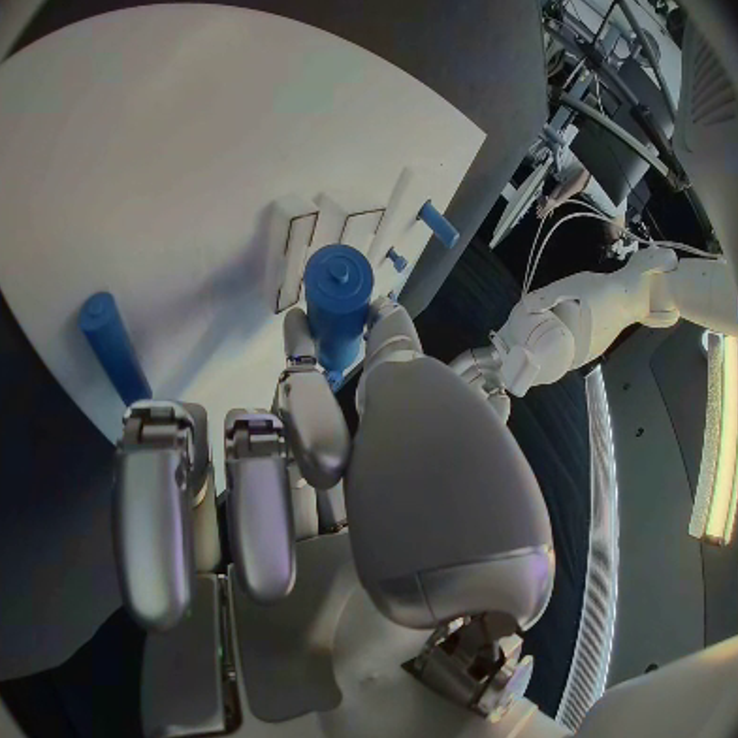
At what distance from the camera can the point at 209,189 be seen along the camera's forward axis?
0.251 feet

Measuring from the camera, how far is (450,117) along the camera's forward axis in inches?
6.56

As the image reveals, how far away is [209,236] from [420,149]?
162 millimetres

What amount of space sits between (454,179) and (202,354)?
291 millimetres

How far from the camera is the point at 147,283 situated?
7.5cm

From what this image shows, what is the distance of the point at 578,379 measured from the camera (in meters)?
2.087

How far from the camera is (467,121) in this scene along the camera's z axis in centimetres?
19.0

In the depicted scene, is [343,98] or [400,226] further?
[400,226]

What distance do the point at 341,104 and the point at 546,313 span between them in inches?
13.36

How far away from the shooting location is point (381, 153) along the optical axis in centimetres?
14.1

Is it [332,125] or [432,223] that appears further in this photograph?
[432,223]

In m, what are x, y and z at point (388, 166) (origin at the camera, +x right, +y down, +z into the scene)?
(0.015, -0.113, 0.156)

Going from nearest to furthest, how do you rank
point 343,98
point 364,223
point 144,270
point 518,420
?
point 144,270
point 343,98
point 364,223
point 518,420

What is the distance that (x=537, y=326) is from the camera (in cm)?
30.8

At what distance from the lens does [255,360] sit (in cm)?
18.4

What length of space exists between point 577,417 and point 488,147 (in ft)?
7.518

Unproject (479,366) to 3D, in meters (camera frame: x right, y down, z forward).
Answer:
(0.165, -0.004, 0.363)

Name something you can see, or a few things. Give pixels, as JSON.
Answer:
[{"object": "blue peg", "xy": [339, 288]}]
